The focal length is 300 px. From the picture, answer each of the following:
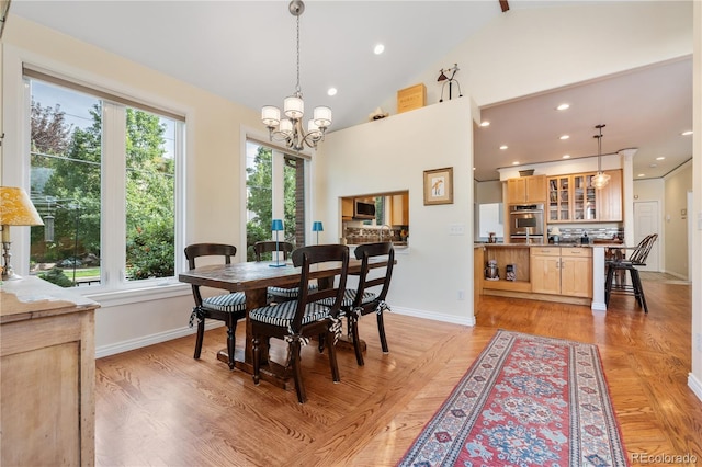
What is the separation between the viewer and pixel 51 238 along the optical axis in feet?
7.93

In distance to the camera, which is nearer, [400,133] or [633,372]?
[633,372]

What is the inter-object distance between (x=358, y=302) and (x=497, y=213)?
6.30 m

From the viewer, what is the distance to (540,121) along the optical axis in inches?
176

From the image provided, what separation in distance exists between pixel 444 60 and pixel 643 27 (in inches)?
75.2

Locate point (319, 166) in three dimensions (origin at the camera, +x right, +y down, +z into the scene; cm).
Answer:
(-50, -108, 480)

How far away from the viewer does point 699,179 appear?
191 centimetres

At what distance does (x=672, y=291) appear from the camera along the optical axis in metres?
5.35

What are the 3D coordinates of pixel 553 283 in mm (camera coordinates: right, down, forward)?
(3053, 753, 4539)

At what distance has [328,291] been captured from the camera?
206 cm

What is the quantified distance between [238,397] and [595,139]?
6.60m

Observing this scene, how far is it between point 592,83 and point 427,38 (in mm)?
1926

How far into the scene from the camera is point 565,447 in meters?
1.44

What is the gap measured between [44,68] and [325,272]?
8.69 feet

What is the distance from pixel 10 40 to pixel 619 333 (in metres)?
5.81

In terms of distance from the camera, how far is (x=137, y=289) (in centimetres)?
277

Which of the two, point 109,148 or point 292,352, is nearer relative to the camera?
point 292,352

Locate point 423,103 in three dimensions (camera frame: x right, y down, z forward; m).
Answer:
(0.97, -1.73, 4.00)

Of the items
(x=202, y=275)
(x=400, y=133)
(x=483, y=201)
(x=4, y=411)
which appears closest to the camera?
(x=4, y=411)

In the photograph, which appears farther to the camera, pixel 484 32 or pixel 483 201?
pixel 483 201

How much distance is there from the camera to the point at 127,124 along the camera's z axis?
2840mm

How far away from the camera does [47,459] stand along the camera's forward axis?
918 millimetres

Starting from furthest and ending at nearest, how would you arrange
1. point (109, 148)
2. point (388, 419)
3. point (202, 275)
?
point (109, 148) → point (202, 275) → point (388, 419)
